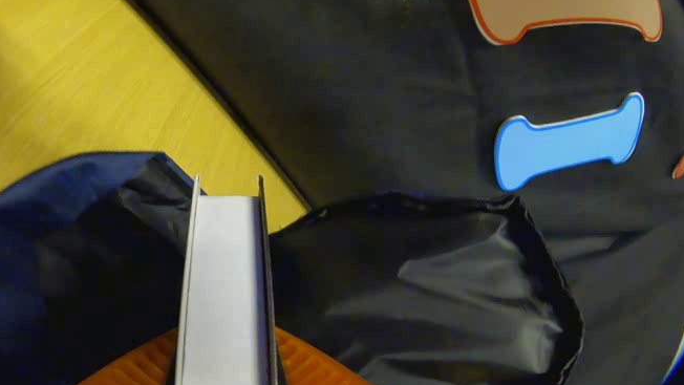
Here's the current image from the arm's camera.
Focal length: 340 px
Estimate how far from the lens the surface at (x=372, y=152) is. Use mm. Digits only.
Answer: 455
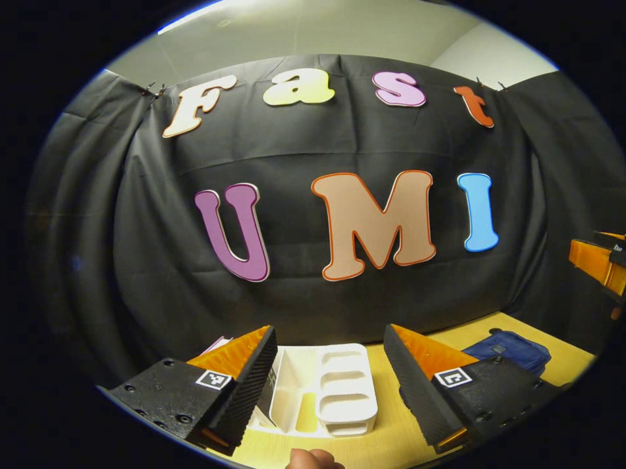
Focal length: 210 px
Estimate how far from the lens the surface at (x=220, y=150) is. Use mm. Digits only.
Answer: 587
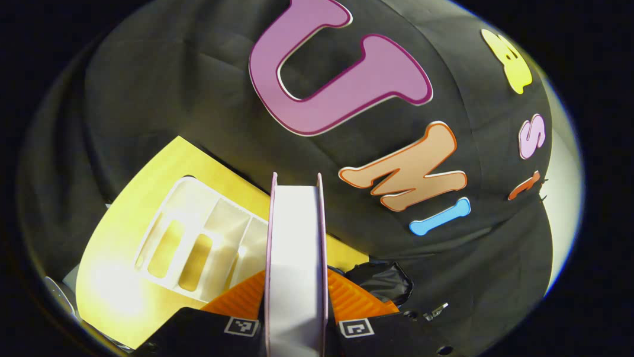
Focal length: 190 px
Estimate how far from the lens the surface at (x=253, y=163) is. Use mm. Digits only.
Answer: 534
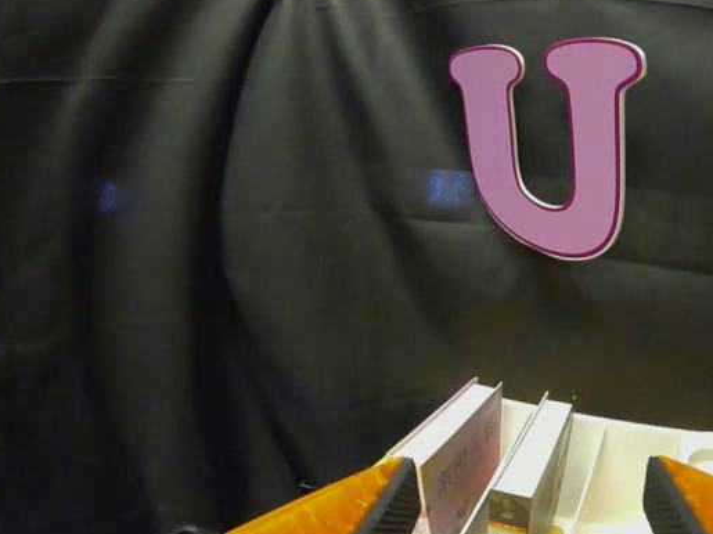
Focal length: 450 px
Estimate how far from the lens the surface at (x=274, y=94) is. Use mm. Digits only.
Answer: 622
